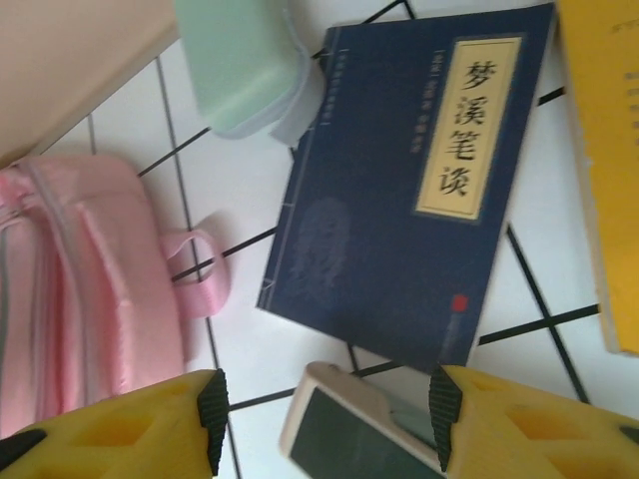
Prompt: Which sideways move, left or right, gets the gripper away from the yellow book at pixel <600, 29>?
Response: Left

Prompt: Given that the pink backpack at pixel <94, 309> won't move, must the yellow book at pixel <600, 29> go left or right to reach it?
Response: Left

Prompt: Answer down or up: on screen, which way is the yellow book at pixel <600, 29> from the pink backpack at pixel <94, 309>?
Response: Up

